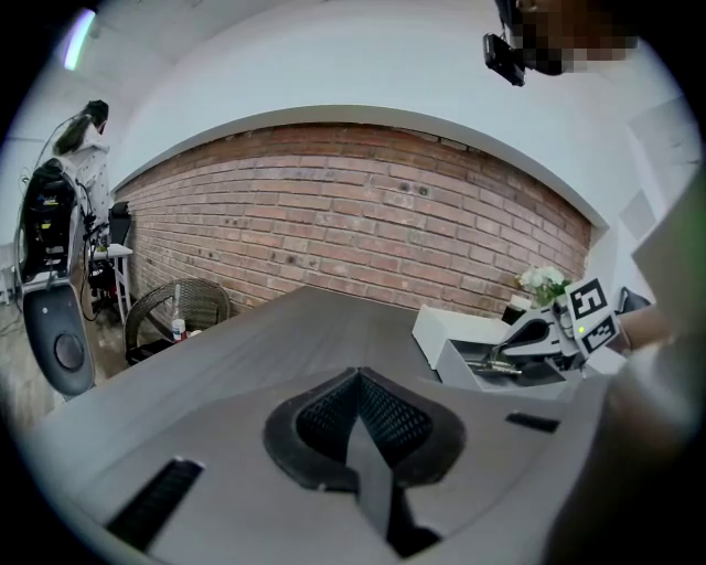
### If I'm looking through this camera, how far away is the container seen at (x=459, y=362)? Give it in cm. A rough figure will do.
20 cm.

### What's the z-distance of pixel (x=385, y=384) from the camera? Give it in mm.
85 mm.

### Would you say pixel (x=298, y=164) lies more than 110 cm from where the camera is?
No.

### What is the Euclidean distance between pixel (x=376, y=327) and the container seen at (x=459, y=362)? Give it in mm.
230 mm.

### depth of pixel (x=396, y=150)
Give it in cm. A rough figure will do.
52 cm.

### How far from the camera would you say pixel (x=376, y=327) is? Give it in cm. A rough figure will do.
41 cm.

